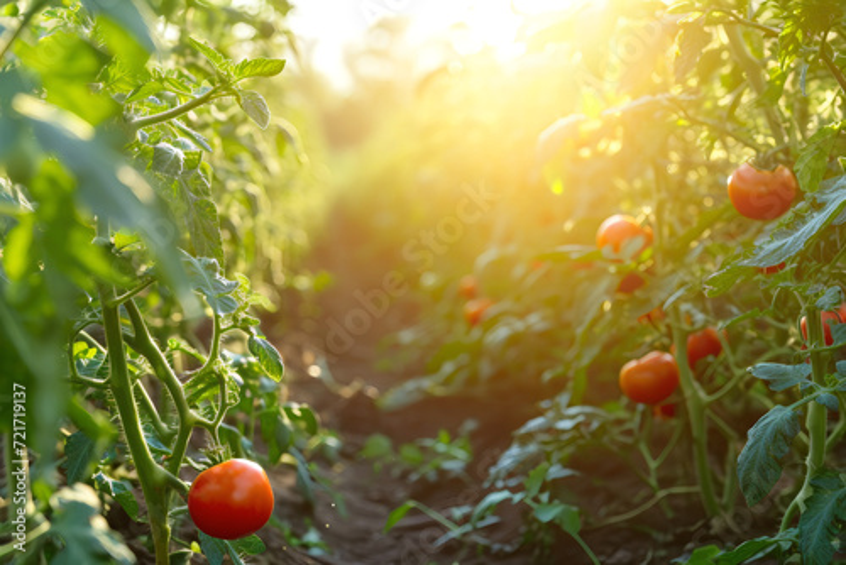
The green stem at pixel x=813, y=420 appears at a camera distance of 111 cm.
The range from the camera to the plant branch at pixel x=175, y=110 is 91 cm.
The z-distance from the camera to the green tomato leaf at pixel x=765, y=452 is 100 cm.
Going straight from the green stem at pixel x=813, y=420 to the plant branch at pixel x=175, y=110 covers 66 cm.
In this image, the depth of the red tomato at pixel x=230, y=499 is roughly 96 cm.
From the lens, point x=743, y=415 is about 162 cm away.
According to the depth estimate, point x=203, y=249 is 97 cm from the camera.
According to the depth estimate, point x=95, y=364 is 104 cm from the camera.
